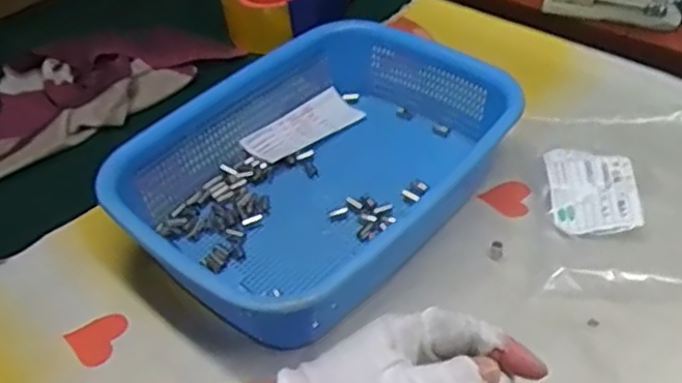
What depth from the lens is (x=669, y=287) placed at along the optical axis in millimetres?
440

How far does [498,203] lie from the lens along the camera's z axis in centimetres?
52.4

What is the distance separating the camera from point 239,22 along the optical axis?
73.2cm

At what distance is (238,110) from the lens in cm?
57.0

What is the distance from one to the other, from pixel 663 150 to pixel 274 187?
0.314 m

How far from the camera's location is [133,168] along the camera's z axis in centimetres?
50.5

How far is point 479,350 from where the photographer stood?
340 mm

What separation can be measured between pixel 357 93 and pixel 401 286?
8.81 inches

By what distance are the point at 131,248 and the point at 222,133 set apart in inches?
4.75

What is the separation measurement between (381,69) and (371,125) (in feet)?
0.196

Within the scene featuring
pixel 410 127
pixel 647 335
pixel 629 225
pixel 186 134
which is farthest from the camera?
pixel 410 127

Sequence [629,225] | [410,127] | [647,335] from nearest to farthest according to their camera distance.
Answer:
1. [647,335]
2. [629,225]
3. [410,127]

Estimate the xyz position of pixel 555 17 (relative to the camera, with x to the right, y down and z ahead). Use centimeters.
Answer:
(21.7, -17.7, 68.7)

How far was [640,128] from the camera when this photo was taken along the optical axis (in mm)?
563

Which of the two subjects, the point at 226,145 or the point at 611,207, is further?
the point at 226,145

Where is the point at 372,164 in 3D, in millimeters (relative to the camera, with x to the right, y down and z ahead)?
(26, -23, 567)

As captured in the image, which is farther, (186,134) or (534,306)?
(186,134)

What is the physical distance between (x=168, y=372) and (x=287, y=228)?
133 mm

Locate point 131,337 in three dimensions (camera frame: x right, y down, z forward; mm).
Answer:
(-143, 100, 460)

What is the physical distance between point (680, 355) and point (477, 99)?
250mm

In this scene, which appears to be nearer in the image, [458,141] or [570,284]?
[570,284]

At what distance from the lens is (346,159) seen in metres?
0.566

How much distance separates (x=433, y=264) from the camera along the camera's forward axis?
48.7 centimetres
